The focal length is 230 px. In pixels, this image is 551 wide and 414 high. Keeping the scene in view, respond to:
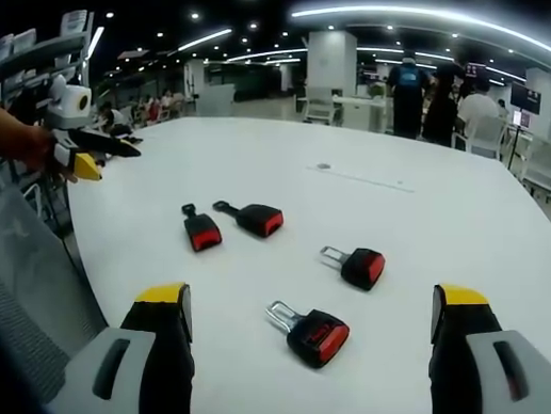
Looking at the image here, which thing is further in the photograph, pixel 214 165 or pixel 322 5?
pixel 322 5

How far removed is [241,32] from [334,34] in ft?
7.70

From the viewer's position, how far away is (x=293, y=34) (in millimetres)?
4466

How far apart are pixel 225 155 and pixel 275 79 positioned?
569.9 cm

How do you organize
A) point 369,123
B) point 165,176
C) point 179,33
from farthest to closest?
point 179,33 > point 369,123 > point 165,176

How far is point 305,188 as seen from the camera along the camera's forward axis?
0.52 metres

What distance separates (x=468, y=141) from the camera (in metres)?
1.64

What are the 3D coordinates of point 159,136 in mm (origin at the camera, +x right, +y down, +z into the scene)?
(-719, -411, 1198)

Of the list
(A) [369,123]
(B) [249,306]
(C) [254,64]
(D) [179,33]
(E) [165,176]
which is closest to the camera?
(B) [249,306]

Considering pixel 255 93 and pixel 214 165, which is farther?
pixel 255 93

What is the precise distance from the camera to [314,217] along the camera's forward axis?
405mm

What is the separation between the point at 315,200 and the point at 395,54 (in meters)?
6.12

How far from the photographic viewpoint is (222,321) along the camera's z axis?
22.7 centimetres

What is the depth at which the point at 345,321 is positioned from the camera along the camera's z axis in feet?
0.71

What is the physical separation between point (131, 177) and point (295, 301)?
0.66 meters

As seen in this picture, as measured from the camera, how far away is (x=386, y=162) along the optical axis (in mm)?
656

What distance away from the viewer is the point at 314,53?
13.673ft

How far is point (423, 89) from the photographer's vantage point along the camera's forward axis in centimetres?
204.7

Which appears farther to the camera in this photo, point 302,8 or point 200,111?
point 302,8

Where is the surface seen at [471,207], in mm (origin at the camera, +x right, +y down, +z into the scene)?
(460, 11, 386)

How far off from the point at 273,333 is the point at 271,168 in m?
0.49

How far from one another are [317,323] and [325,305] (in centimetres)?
5.1

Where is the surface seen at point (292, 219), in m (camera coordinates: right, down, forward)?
(0.030, 0.022, 0.404)
